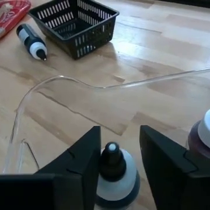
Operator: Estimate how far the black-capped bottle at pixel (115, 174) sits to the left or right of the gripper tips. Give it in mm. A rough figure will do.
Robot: left: 6
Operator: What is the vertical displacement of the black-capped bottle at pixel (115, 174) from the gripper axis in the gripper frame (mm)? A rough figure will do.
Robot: down: 7
